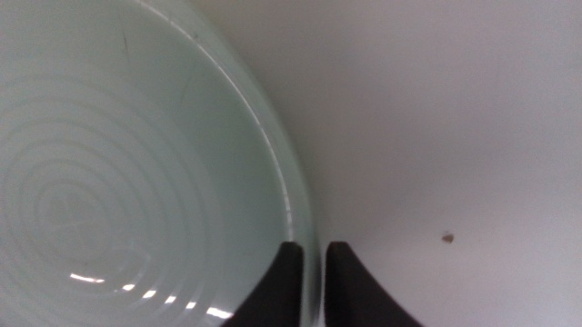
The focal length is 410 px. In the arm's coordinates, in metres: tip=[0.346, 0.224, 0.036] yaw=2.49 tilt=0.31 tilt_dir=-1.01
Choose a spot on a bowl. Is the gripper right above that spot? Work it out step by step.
Bowl: pixel (137, 163)
Spot straight below the gripper: (334, 231)
Error right in the image ≈ -0.064 m
Error up in the image ≈ 0.026 m
Image right, in the arm's axes = (cos(yaw), sin(yaw)) = (cos(2.49), sin(2.49)) = (-0.795, 0.606)
Image up, in the arm's axes = (-sin(yaw), cos(yaw)) = (-0.606, -0.795)
Move = error right × image right + error up × image up = -0.064 × (-0.795, 0.606) + 0.026 × (-0.606, -0.795) = (0.035, -0.059) m
Goal = tip + move = (0.346, 0.224) + (0.035, -0.059) = (0.381, 0.165) m
Length of the move = √(0.035² + (-0.059)²) = 0.069 m
Lined up (within 0.02 m)? 0.069 ≥ 0.02, so no
